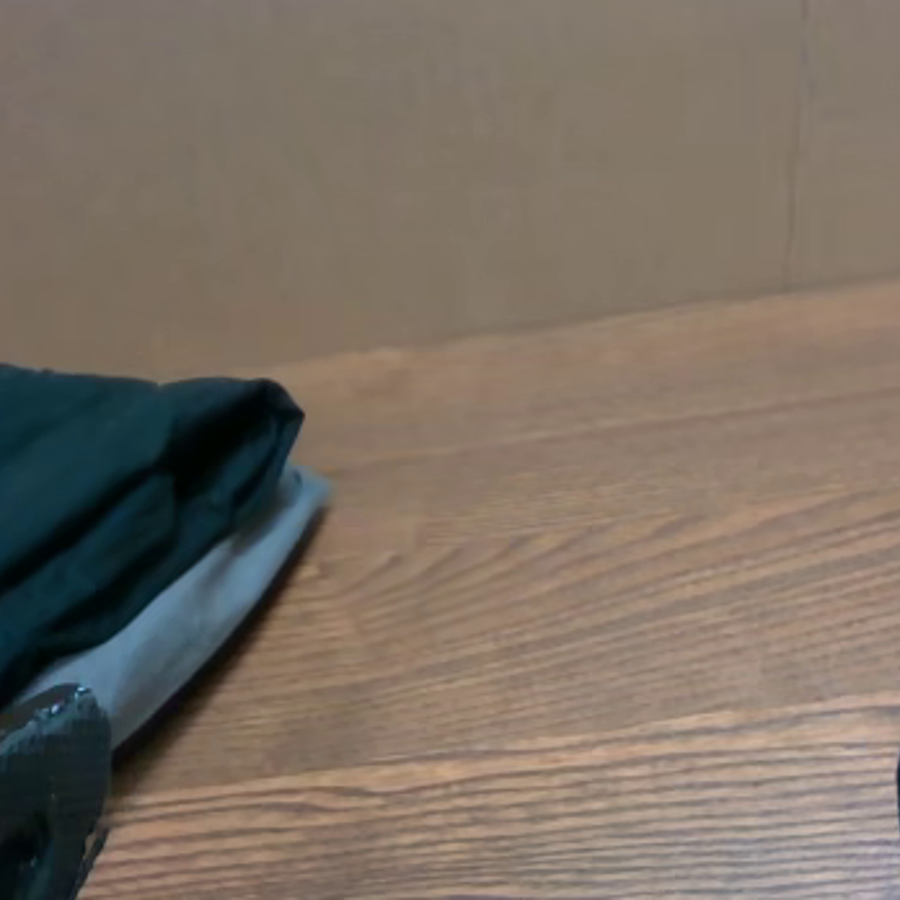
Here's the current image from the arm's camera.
Right now, the grey garment at (151, 658) is 0.237 metres from the gripper tips.
